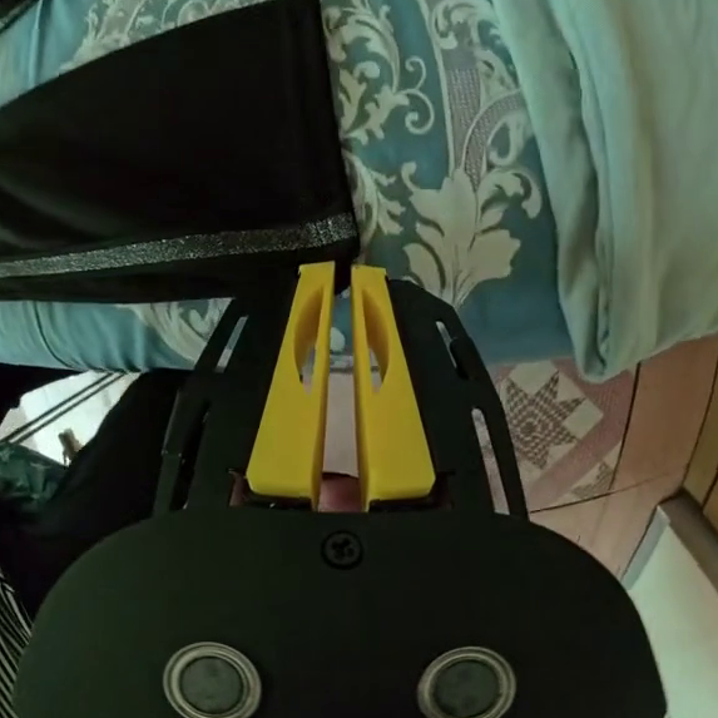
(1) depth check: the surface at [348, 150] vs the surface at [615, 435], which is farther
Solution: the surface at [615, 435]
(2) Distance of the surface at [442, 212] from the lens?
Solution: 7.6in
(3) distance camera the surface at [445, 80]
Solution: 6.5in
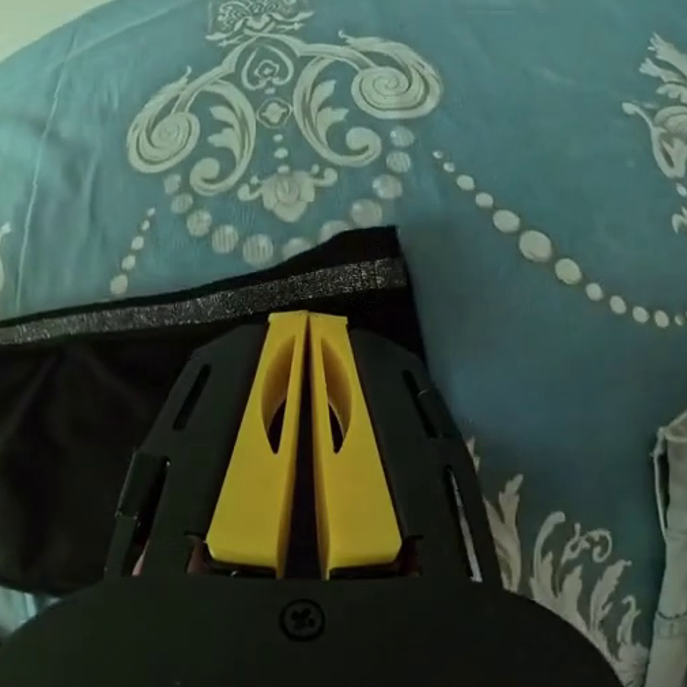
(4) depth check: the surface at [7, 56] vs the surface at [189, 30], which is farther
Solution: the surface at [7, 56]
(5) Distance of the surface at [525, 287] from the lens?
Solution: 8.1in
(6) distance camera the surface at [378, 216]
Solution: 8.8in
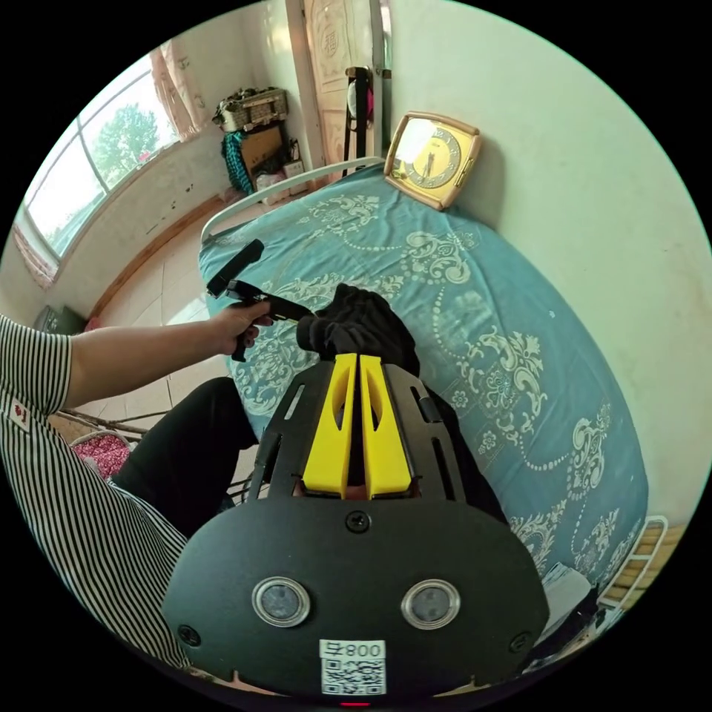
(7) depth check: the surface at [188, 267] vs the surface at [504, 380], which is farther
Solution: the surface at [188, 267]
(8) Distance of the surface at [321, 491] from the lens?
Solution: 2.3in
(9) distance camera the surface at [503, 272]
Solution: 21.3in
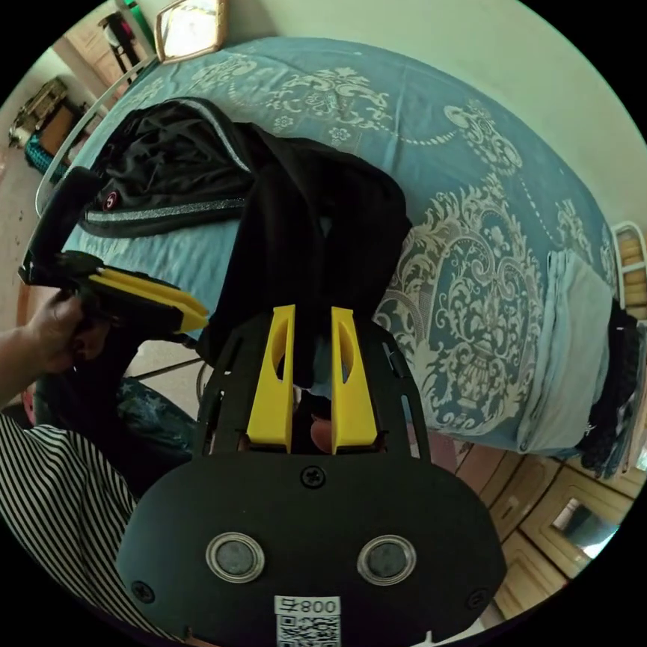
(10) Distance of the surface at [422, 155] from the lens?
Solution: 11.9in
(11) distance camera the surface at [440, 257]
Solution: 11.9in
